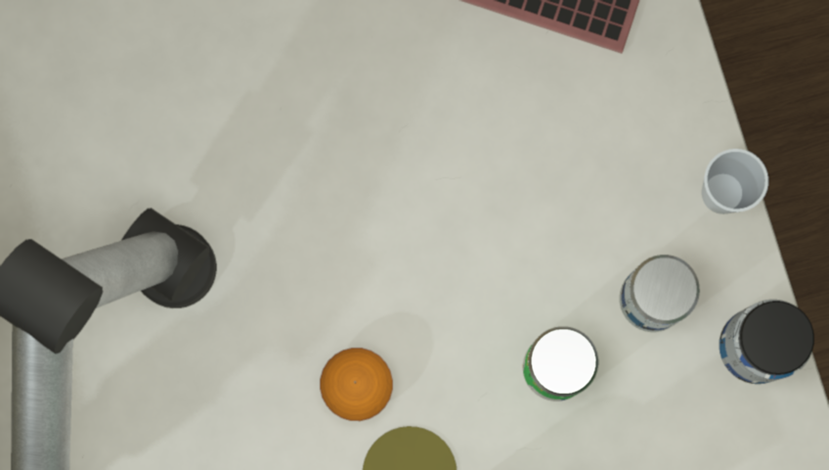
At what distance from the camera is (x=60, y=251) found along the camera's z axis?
207.1 centimetres

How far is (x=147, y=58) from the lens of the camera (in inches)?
82.67

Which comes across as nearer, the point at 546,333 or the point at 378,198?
the point at 546,333

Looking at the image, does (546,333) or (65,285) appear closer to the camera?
(65,285)

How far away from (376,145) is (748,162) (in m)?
0.412

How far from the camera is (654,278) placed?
1.956m

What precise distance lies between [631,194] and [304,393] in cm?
42.6

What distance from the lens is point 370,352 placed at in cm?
200.4

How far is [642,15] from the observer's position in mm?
2106

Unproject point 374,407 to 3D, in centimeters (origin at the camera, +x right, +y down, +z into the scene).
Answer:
(-4.2, 18.5, 198.9)

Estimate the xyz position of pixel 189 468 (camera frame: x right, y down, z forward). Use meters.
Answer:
(-0.247, 0.256, 2.038)

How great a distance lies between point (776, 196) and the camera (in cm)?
302.4

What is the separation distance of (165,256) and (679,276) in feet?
1.764

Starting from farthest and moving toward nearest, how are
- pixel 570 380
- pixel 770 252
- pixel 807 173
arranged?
pixel 807 173, pixel 770 252, pixel 570 380

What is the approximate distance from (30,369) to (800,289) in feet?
5.571

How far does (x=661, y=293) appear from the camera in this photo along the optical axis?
1.954 m

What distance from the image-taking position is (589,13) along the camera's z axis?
208.9 cm
